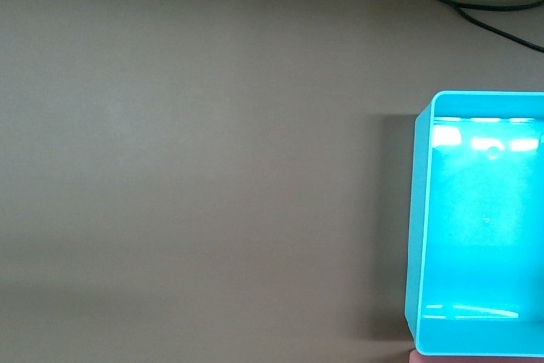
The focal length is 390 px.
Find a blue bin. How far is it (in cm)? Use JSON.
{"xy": [509, 261], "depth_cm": 55.9}
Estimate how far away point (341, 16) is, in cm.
51.8
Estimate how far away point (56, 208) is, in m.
0.565
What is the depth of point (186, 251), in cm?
56.9
